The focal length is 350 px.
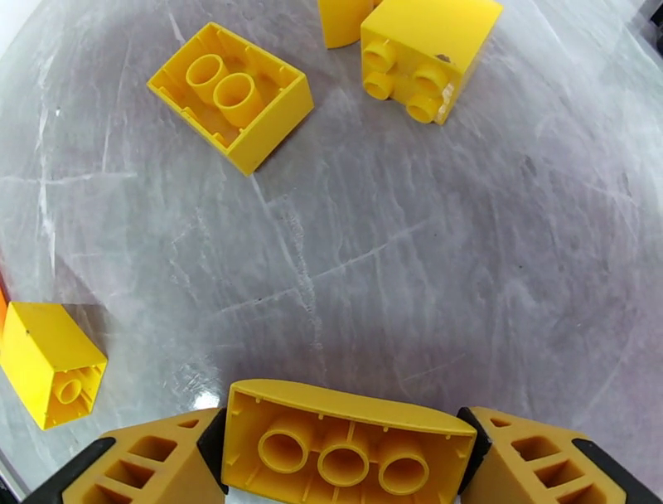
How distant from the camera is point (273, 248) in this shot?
0.351 ft

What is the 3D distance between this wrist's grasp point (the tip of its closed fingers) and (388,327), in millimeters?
32

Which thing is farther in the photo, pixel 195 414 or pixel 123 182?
pixel 123 182

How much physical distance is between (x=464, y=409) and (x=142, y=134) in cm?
14.9

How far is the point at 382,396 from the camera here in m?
0.10

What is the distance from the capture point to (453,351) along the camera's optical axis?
9.9 cm

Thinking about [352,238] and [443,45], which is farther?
[352,238]

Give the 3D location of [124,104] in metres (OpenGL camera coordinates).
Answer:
(-0.095, 0.066, -0.120)

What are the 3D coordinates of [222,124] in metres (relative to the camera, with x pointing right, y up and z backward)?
(-0.039, 0.043, -0.107)

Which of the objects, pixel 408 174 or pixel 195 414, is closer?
pixel 195 414

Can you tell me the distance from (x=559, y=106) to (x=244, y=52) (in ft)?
0.38

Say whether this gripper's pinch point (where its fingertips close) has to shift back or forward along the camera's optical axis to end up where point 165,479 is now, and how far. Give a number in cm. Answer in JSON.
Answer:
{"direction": "back", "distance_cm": 3.9}

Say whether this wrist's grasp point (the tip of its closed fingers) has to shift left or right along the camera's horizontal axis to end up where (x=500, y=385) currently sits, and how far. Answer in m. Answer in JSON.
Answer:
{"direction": "right", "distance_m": 0.049}

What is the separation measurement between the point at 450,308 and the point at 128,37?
195 millimetres

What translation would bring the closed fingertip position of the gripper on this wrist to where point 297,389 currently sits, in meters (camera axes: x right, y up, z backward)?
(-0.014, 0.011, -0.002)

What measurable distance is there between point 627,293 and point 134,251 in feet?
0.61

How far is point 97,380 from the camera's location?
10.3 cm

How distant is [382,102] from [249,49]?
4.8 cm

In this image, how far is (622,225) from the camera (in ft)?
0.32

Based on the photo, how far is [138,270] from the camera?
11.0 cm

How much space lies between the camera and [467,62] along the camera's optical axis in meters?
0.08

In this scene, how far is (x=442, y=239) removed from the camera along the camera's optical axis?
0.10 m

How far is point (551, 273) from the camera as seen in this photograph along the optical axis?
10.0 centimetres

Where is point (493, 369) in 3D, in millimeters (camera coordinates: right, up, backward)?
(48, -36, -98)

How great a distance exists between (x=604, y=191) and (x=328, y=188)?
104 mm
